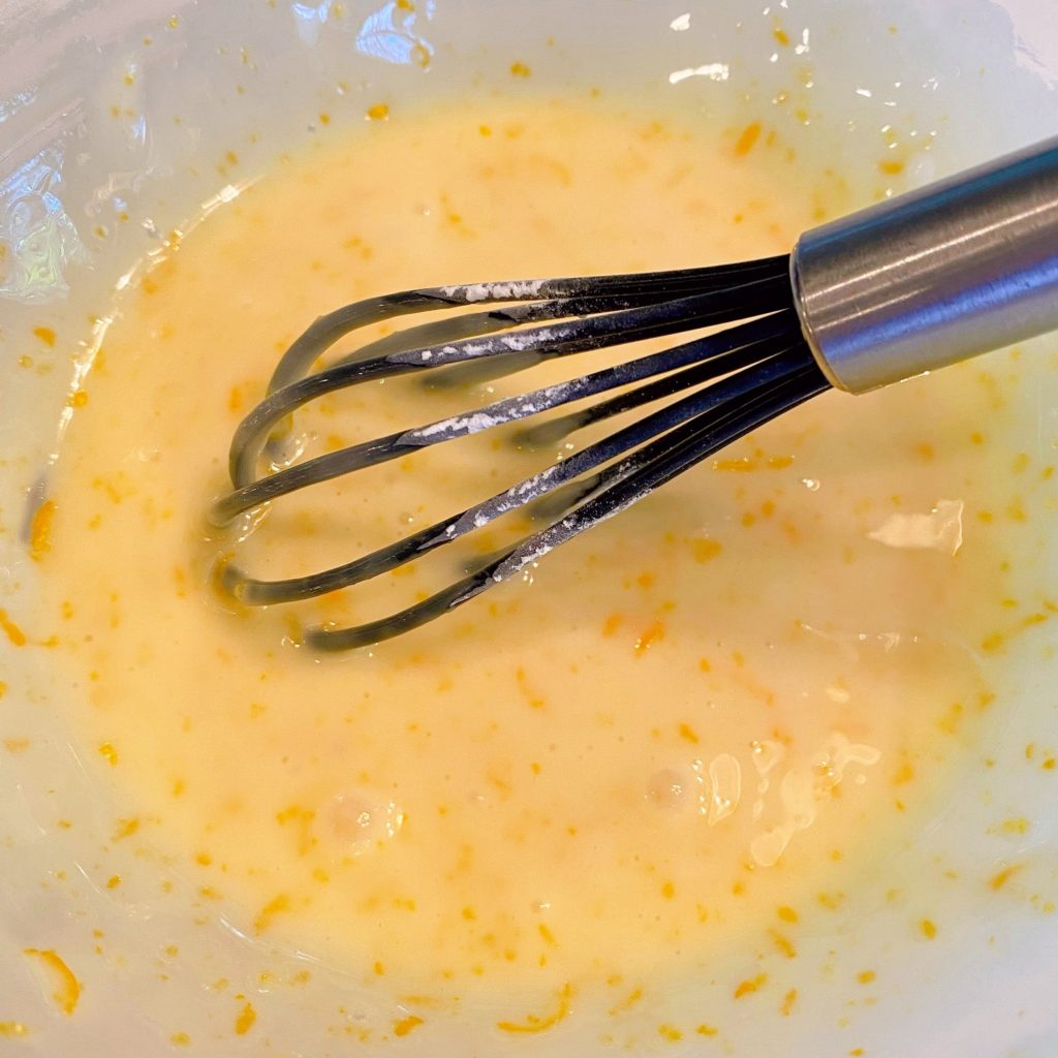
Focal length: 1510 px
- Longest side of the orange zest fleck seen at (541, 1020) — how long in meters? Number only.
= 0.015
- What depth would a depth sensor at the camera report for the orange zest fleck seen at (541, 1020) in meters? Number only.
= 0.271
